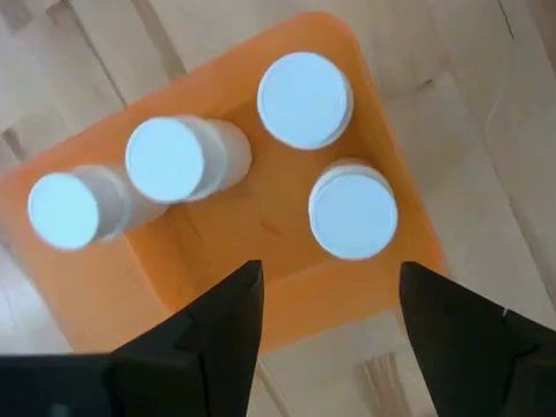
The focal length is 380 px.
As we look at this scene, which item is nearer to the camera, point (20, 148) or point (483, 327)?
point (483, 327)

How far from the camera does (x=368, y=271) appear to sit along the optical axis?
0.750 feet

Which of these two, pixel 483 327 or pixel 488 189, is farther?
pixel 488 189

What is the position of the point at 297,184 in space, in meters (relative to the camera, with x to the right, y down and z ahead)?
(0.012, -0.014, 0.226)

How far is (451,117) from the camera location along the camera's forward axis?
20.4 centimetres

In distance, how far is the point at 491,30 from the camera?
0.629ft

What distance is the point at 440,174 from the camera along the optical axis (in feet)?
0.69

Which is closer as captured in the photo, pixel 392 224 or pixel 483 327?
pixel 483 327

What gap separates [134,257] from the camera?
0.26 metres

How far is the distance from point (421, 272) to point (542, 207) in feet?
0.52

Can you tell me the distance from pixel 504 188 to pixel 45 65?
0.936 ft

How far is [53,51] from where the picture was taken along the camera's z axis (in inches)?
9.33

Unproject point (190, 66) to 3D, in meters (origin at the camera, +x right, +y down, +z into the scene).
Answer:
(-0.051, -0.083, 0.224)

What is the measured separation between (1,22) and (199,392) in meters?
0.28

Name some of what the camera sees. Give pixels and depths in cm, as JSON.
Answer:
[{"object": "orange basket", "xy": [307, 289], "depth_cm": 23.8}]

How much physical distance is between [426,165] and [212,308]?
17.3 cm

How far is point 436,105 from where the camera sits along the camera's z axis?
8.02 inches

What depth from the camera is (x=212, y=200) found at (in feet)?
0.78
